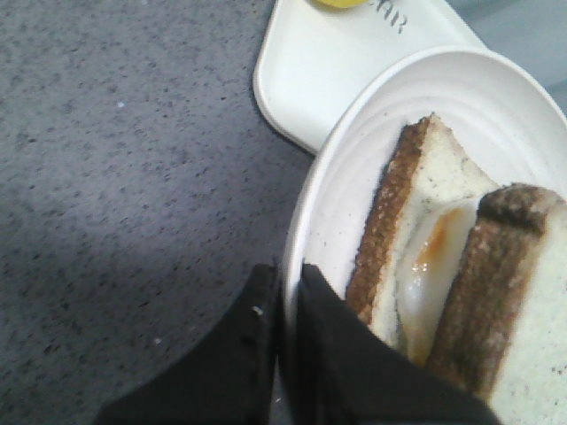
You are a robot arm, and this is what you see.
Using depth, how far is the surface at column 133, row 251 from the surface at column 406, row 296, in centimeters? No need to be exact. Write numbers in words.
thirteen centimetres
What's the distance to the surface at column 389, row 289 from the camera position, in centimeters? No need to be exact. Write numbers in words.
fifteen centimetres
What's the range from the camera to the surface at column 339, row 157, in centimeters? No need to be exact. Write numbers in words.
fifteen centimetres
Depth reading at the surface at column 303, row 176, in centimeters? No need to be exact. Write numbers in words.
twenty-nine centimetres
I'd like the distance from the camera to the surface at column 406, row 296. Give it in centimeters. No need to be exact. Write numbers in words.
fifteen centimetres
